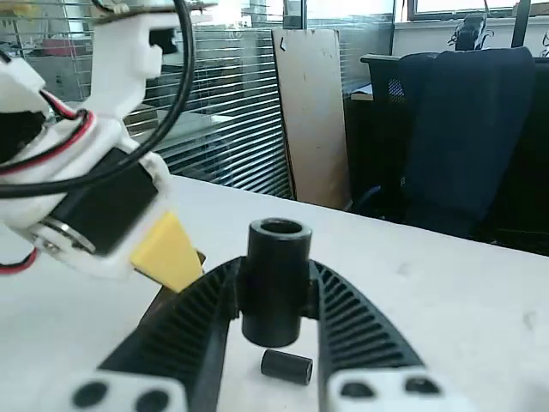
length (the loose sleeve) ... 4cm
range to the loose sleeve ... 26cm
